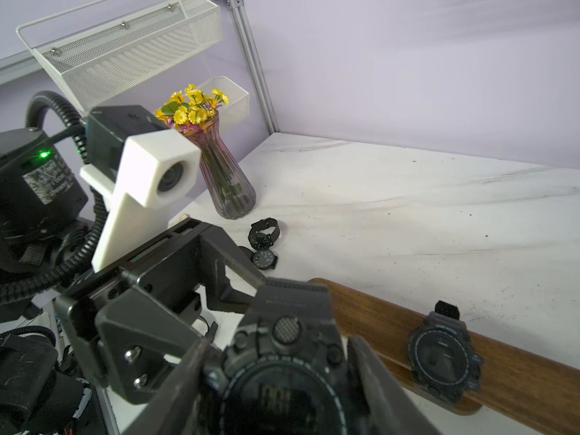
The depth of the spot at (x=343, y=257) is 16.7 in.
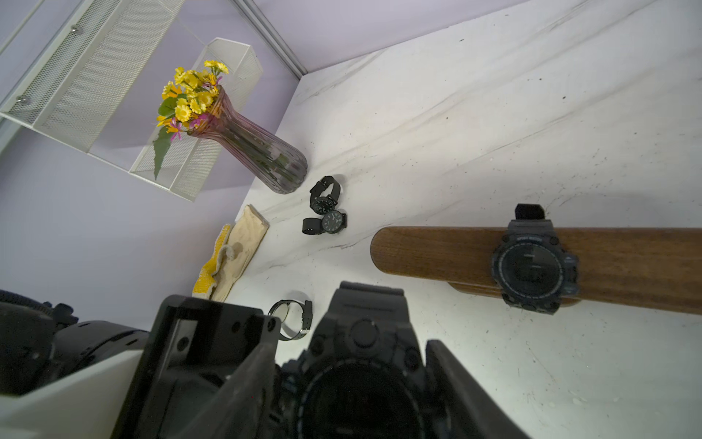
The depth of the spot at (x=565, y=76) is 12.4 in.
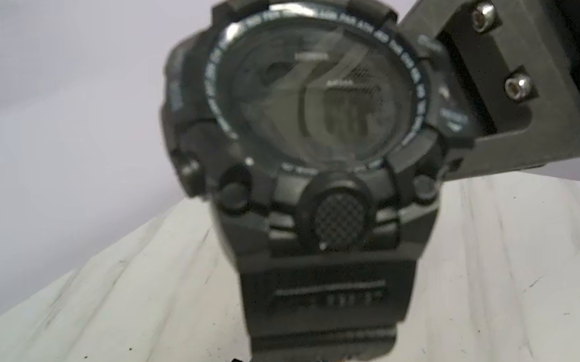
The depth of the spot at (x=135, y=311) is 20.0 in.
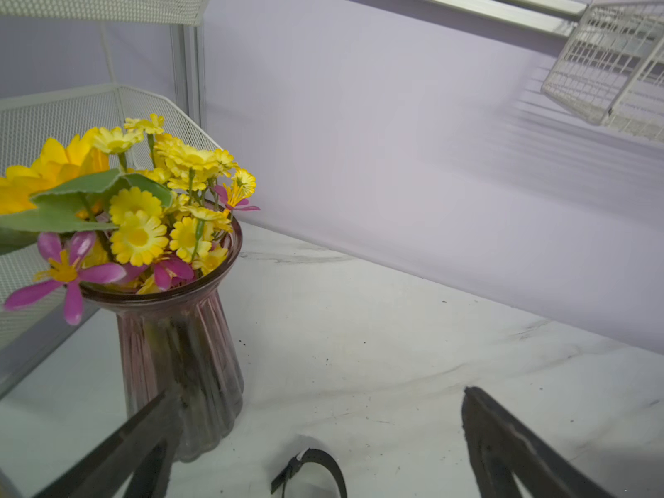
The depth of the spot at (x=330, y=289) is 18.5 in.
